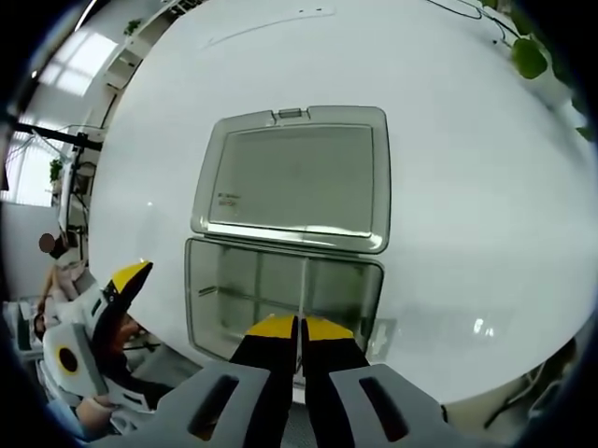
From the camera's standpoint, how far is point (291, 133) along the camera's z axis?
0.511 feet

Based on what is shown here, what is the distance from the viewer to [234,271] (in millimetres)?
191

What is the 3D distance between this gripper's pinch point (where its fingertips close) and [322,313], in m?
0.05

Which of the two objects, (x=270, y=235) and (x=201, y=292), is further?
(x=201, y=292)

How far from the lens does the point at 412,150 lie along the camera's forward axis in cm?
15.0

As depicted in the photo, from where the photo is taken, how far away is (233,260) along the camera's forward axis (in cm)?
19.2

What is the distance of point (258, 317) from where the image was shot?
0.598ft

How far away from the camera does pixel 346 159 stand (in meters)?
0.14

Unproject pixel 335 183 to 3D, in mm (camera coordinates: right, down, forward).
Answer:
(27, -34, 144)

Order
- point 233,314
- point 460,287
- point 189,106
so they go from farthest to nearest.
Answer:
point 189,106 → point 233,314 → point 460,287

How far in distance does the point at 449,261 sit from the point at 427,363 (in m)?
0.11

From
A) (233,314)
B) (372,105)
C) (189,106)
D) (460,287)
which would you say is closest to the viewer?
(460,287)

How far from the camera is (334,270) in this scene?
165 mm

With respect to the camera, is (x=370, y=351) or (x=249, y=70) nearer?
(x=370, y=351)

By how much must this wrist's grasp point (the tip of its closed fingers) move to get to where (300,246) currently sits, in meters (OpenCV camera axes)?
(-0.004, -0.048, 0.015)

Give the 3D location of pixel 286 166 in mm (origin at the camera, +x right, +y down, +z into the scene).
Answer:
(-11, -50, 155)

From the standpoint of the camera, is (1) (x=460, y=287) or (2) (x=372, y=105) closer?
(1) (x=460, y=287)

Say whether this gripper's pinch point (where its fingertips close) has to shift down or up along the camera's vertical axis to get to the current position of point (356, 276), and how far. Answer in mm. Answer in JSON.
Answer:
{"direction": "up", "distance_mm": 20}

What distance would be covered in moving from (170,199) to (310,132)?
0.662 ft

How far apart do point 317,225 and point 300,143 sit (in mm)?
70

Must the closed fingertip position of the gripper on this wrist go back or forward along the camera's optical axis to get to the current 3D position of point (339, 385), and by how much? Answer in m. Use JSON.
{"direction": "back", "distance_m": 0.074}

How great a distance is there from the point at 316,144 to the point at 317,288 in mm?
123

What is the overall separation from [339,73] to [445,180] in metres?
0.16

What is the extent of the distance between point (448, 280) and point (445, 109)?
17.5 cm

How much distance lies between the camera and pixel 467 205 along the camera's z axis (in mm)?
134

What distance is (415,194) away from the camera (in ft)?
0.49

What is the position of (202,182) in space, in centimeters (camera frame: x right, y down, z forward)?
(-9.3, -4.3, 16.8)
